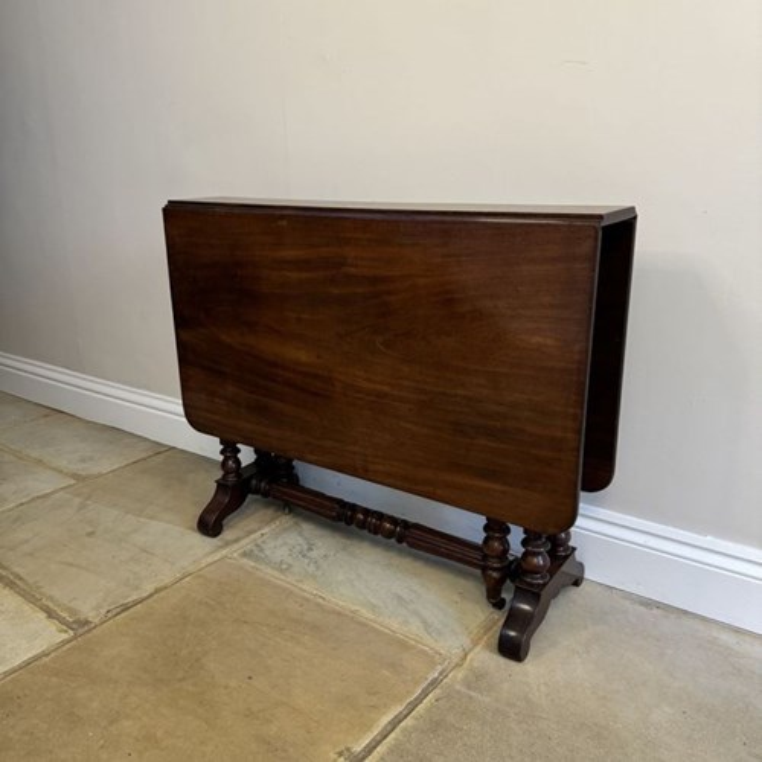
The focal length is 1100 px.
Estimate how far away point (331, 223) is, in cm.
192.7
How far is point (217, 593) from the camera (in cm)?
213.1
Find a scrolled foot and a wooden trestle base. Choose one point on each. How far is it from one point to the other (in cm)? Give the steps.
Scrolled foot: pixel (537, 592), depth ≈ 197.4 cm
Wooden trestle base: pixel (483, 557), depth ≈ 205.8 cm
Gap in the image plane ≈ 10.1 cm
Depth gap = 205.8 − 197.4 = 8.4 cm
Distance = √(gap in the image plane² + depth gap²) = √(10.1² + 8.4²) = 13.1 cm
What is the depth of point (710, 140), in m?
1.869
